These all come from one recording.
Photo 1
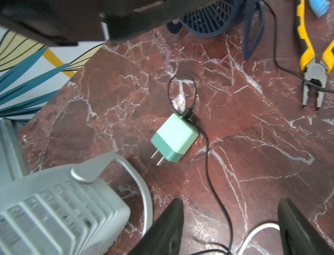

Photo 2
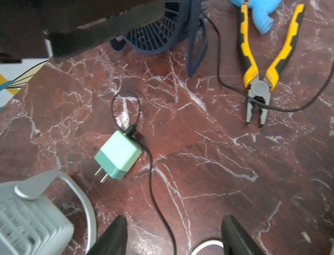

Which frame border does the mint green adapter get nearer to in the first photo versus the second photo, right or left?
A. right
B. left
A.
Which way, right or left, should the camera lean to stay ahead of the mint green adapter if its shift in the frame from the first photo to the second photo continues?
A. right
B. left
B.
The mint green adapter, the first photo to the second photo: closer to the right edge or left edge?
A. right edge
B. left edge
B.
